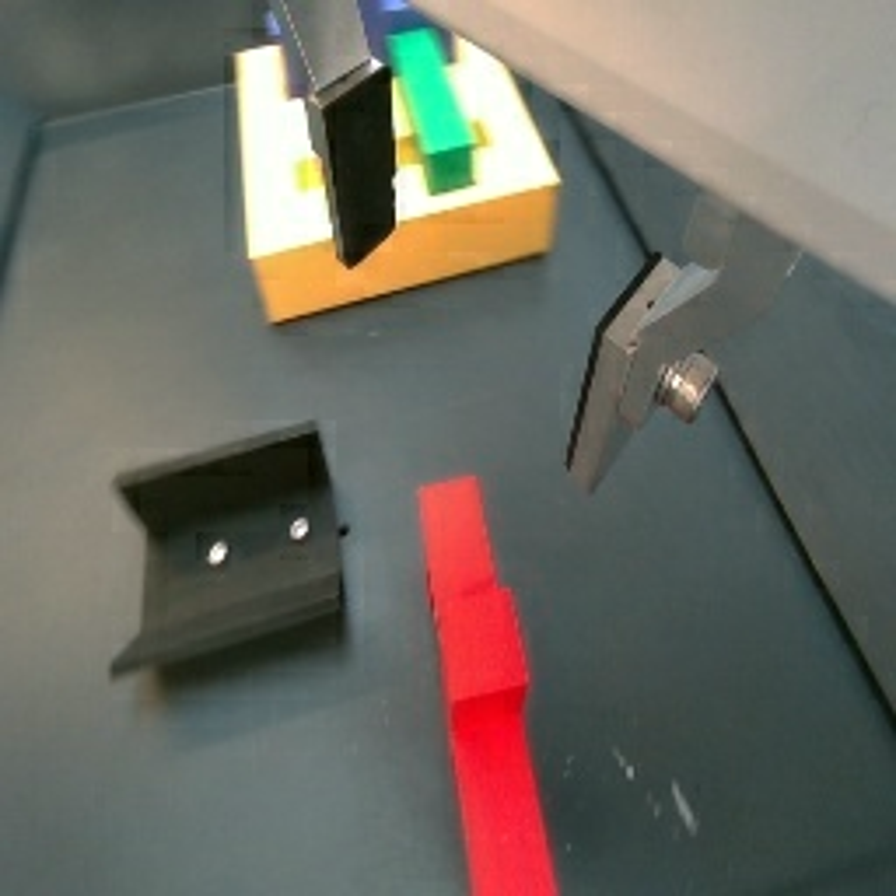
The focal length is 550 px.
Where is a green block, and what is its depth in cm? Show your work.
Position in the image: (446, 138)
Opposite edges: (411, 115), (458, 102)
Size in the image = √((458 - 411)² + (115 - 102)²) = 49 px
Real size ≈ 3.7 cm
Distance = focal length × real size / size in the image = 550 × 3.7 / 49 = 41.5 cm
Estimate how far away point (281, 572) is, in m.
0.331
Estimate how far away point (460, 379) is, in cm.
39.9
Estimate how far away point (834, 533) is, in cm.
31.6
